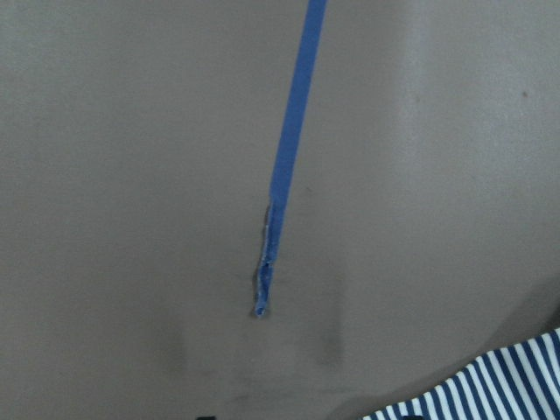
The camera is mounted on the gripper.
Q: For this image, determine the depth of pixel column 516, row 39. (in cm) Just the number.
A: 23.0
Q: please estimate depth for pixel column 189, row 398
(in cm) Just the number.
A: 18.6
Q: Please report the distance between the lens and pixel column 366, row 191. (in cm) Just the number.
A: 20.9
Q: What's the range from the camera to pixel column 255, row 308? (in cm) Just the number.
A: 19.5
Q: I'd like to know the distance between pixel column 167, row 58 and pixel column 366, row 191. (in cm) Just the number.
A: 12.7
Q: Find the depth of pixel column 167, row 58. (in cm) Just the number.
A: 21.8
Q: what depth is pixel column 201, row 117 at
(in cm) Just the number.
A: 21.3
